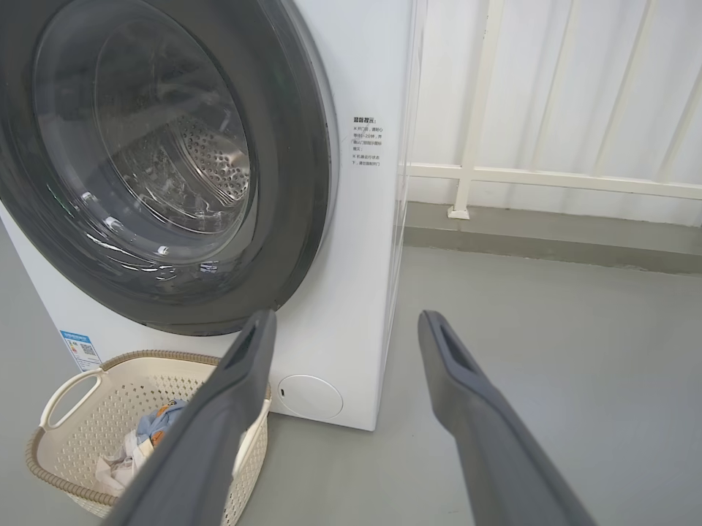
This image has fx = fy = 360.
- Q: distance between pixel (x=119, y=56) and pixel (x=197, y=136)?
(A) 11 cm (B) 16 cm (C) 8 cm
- A
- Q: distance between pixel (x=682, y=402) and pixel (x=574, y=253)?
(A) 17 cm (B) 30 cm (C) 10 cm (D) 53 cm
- D
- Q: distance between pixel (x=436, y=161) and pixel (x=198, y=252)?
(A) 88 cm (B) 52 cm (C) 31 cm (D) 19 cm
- A
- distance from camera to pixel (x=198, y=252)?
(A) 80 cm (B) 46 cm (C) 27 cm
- B
